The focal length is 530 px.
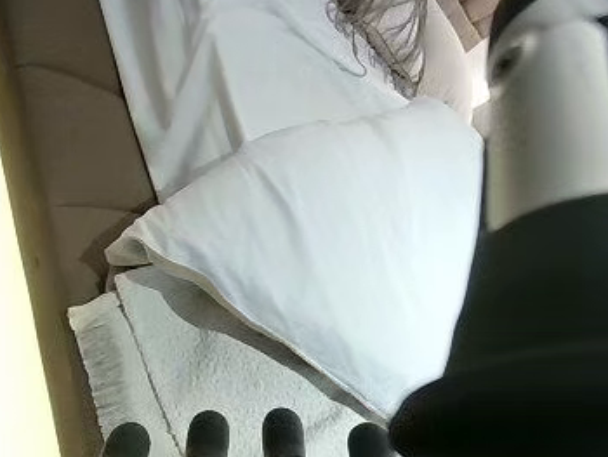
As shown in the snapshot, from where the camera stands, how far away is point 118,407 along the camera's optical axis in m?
0.558

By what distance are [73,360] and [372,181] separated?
43.8cm

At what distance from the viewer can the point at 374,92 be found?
136.8 centimetres

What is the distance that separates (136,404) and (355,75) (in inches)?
37.26

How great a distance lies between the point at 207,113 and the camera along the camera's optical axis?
2.555ft

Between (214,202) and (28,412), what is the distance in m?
0.413

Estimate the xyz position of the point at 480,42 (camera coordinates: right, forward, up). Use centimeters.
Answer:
(74.3, 252.1, 77.4)

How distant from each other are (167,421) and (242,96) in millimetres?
461

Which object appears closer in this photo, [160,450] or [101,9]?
[160,450]

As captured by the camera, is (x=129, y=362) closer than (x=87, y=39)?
Yes

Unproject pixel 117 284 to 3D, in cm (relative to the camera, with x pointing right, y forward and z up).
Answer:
(-21.3, 60.0, -6.3)

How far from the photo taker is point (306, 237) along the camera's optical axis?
0.611 m

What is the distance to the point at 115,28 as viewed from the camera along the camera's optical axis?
859 millimetres

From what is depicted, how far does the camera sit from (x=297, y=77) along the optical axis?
0.949 meters

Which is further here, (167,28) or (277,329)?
(167,28)

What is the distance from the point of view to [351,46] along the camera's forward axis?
4.570 ft

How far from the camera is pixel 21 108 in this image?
0.693 m

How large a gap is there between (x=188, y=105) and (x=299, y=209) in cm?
27.6

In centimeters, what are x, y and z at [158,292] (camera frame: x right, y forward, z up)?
(-16.3, 59.6, -7.3)

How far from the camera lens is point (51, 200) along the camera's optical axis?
2.138 feet

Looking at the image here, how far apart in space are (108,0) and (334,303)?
24.50 inches
